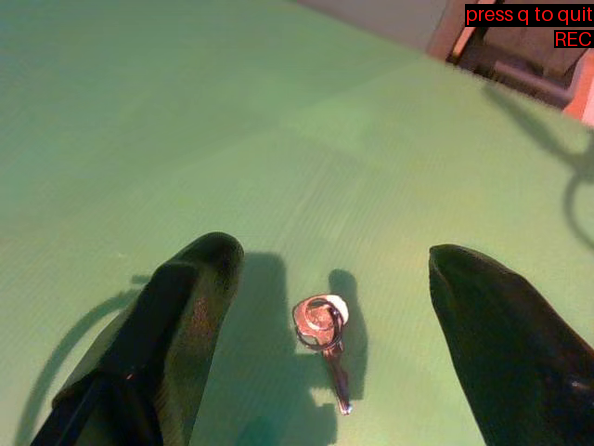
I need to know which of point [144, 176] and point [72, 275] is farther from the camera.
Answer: point [144, 176]
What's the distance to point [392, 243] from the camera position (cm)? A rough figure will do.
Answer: 18
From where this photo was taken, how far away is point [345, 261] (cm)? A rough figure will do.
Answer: 17
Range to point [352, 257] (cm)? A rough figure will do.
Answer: 17
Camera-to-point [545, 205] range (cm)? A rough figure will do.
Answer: 20
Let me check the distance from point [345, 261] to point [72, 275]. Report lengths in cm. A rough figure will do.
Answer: 12
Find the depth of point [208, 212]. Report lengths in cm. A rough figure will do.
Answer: 18
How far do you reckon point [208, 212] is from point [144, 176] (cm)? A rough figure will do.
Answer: 4
